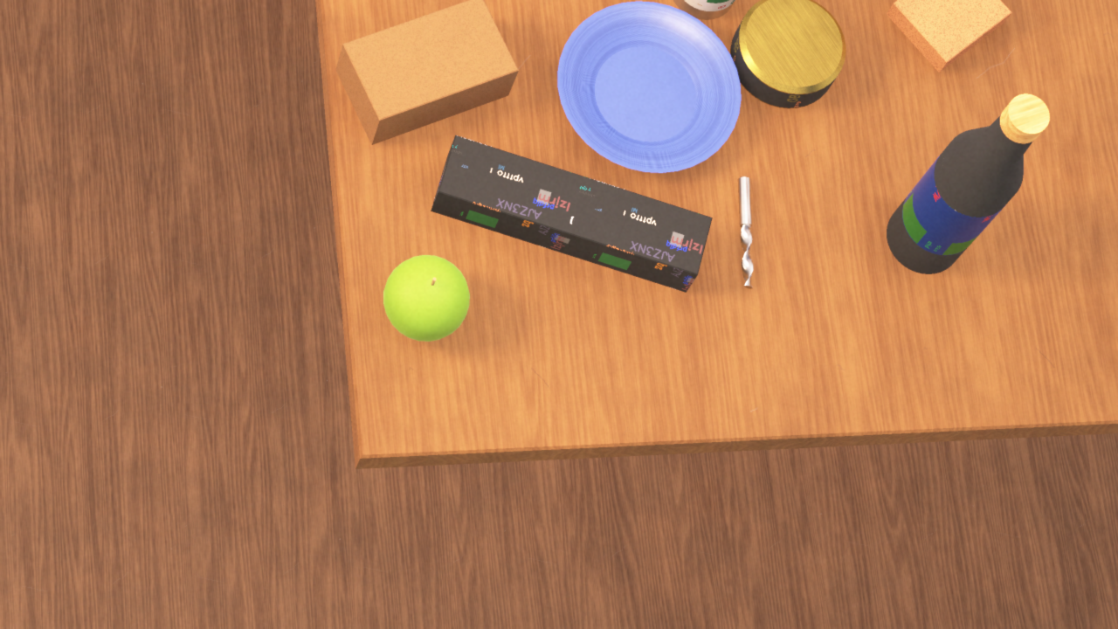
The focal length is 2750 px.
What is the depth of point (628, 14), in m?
2.105
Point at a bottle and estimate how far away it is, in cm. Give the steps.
Pixel: (965, 189)
Opposite edges: (940, 154), (1001, 208)
Size in the image = √((1001 - 940)² + (208 - 154)²) = 81 px
True size ≈ 5.8 cm
Distance from the camera = focal length × true size / size in the image = 2750 × 5.8 / 81 = 196.9 cm
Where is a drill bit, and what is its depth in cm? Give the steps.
Pixel: (745, 228)
Opposite edges: (743, 176), (748, 287)
Size in the image = √((748 - 743)² + (287 - 176)²) = 111 px
True size ≈ 8.9 cm
Distance from the camera = focal length × true size / size in the image = 2750 × 8.9 / 111 = 220.5 cm
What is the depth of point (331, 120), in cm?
204.6
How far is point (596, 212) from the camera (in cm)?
201.7
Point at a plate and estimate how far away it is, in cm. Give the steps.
Pixel: (649, 86)
Opposite edges: (568, 40), (729, 133)
Size in the image = √((729 - 568)² + (133 - 40)²) = 186 px
True size ≈ 14.1 cm
Distance from the camera = focal length × true size / size in the image = 2750 × 14.1 / 186 = 208.5 cm
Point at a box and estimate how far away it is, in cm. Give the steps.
Pixel: (426, 70)
Opposite edges: (348, 97), (504, 41)
Size in the image = √((504 - 348)² + (97 - 41)²) = 166 px
True size ≈ 12.3 cm
Distance from the camera = focal length × true size / size in the image = 2750 × 12.3 / 166 = 203.8 cm
